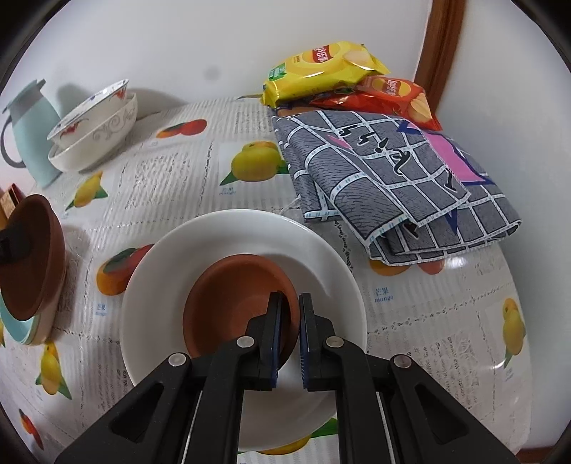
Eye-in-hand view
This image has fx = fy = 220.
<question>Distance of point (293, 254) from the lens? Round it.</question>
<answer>About 12 cm.</answer>
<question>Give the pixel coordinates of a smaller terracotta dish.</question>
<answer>(236, 296)</answer>
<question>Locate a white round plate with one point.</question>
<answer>(250, 236)</answer>
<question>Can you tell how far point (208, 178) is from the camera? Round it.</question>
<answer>About 22 cm.</answer>
